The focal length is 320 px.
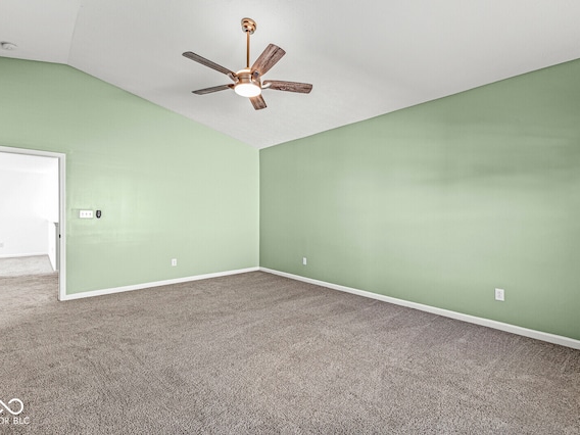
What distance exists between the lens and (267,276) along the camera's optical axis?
5.94m

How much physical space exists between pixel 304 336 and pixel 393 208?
2105mm

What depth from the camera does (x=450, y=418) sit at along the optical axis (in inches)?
73.4

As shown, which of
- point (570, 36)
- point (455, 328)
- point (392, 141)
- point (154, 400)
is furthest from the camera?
point (392, 141)

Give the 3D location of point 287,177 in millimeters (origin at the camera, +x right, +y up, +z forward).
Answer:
(-43, 743, 5873)

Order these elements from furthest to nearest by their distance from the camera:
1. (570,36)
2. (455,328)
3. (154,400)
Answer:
(455,328)
(570,36)
(154,400)

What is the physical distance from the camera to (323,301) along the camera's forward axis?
4.31m

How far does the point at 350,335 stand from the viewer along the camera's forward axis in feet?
10.3

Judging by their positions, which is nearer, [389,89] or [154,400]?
[154,400]

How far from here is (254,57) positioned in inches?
137

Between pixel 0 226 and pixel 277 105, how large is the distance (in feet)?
27.2

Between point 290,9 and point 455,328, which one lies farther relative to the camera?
point 455,328

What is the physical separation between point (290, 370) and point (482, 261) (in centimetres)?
238

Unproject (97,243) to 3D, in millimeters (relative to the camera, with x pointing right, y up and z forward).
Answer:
(-2793, -379, 4685)

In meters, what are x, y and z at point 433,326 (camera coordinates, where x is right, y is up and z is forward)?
(1.53, -1.16, 3.37)

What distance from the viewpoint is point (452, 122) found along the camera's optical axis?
3612mm

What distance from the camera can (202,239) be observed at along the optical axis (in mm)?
5774

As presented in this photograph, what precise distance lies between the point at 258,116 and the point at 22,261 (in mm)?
6932

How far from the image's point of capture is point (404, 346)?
9.40ft

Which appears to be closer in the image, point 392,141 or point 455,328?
point 455,328

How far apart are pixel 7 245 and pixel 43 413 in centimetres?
871

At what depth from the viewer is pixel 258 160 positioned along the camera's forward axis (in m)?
6.50

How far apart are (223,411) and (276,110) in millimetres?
3933
